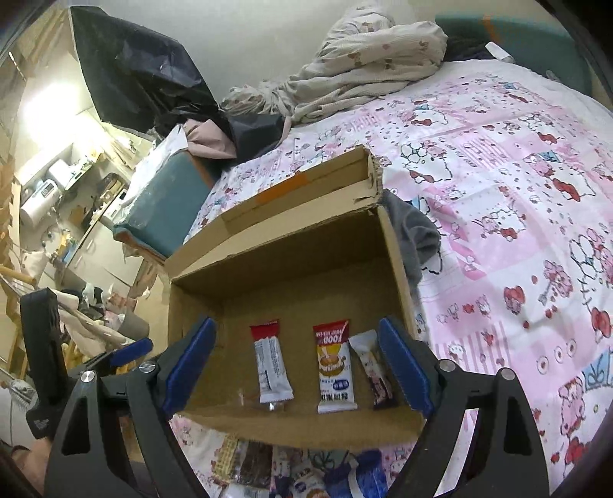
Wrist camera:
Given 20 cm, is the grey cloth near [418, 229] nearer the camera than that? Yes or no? No.
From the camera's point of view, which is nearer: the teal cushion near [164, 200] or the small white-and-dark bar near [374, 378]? The nearer one is the small white-and-dark bar.
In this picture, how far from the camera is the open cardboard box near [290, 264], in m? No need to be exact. Its depth is about 0.27 m.
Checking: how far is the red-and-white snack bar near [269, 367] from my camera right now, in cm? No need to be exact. Depth: 27 cm.
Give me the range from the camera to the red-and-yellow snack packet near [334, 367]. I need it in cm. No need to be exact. 23 cm from the camera.
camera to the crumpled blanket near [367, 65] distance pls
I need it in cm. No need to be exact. It's 62 cm away.
